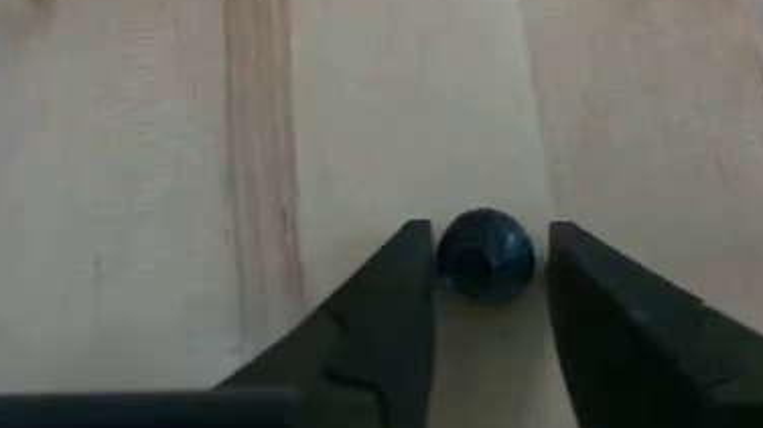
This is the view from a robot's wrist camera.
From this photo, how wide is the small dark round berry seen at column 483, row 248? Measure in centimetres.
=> 1.5 cm.
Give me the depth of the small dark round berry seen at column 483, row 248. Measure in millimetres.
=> 104 mm.
